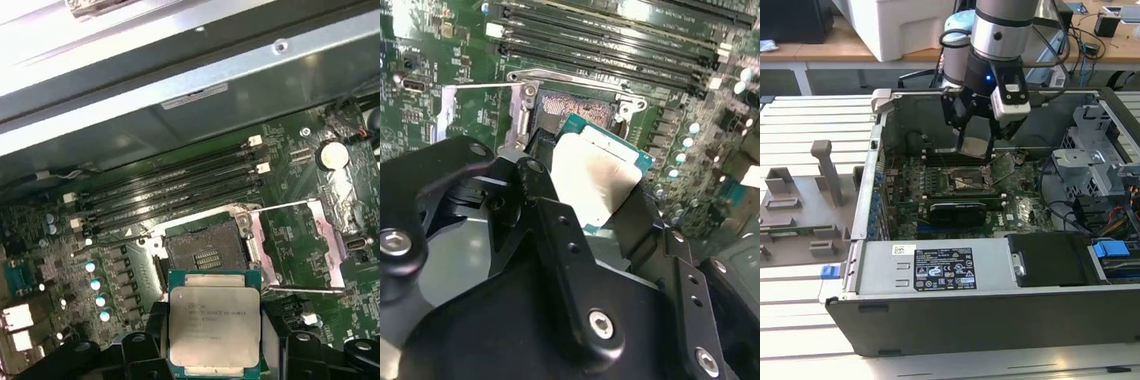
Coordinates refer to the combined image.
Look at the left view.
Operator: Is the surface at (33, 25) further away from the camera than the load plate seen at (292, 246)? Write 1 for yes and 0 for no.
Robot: 1
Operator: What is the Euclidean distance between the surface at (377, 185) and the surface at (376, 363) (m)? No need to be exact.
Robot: About 0.17 m apart.
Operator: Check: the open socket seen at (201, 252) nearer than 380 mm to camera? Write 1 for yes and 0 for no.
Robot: 1
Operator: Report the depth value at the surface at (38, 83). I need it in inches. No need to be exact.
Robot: 4 in, roughly.
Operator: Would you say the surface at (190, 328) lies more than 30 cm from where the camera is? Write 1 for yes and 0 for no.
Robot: 0
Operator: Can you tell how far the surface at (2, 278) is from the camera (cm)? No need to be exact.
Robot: Estimated at 25 cm.
